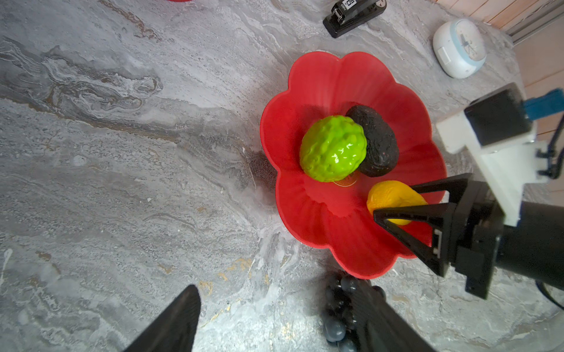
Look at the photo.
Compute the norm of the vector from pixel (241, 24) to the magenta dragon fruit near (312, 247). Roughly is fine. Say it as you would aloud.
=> Not in this picture
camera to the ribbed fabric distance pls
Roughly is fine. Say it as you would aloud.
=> Not in the image
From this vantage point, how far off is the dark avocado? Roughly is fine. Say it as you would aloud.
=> Twenty-three centimetres
